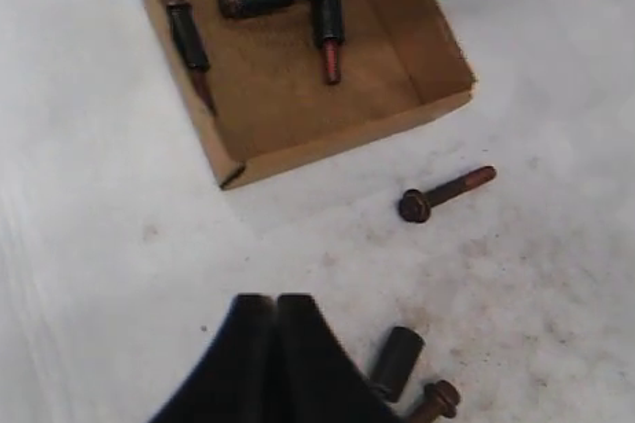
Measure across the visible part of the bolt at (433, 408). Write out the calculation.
Physical size: about 1.6 cm
Edges: (421, 400), (448, 418)
Size in pixels = sqrt((448 - 421)^2 + (418 - 400)^2) = 32 px
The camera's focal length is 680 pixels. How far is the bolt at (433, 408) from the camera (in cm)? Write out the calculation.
Distance = focal length * physical size / size in pixels = 680 * 1.6 / 32 = 34.0 cm
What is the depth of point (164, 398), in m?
0.31
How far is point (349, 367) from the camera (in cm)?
9.0
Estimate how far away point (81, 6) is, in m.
0.37
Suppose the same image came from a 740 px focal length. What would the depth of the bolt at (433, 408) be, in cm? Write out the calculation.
Distance = focal length * physical size / size in pixels = 740 * 1.6 / 32 = 37.0 cm
